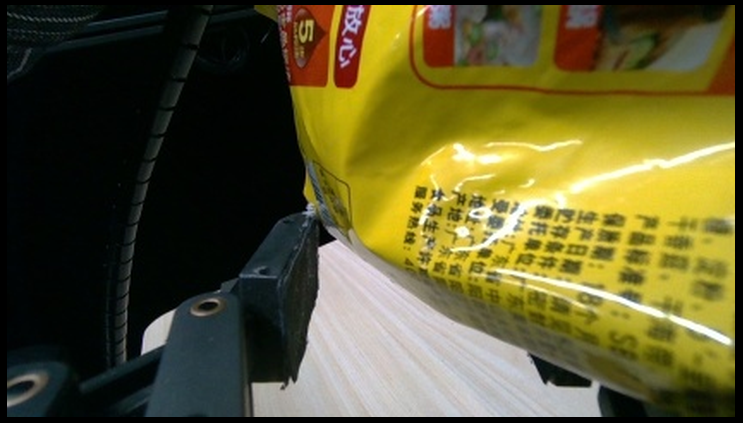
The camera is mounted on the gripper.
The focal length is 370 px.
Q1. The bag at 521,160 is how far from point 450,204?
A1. 1.5 centimetres

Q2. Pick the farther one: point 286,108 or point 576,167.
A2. point 286,108

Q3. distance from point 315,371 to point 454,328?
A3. 10.6 centimetres

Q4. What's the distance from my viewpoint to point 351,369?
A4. 26.3 centimetres

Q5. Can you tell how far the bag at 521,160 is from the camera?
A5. 6.6 centimetres

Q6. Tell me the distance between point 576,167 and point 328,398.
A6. 23.4 centimetres

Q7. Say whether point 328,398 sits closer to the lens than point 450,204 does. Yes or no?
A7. no

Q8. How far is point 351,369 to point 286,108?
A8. 72.4 centimetres

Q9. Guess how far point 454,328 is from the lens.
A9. 27.7 centimetres

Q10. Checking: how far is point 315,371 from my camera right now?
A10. 26.9 centimetres

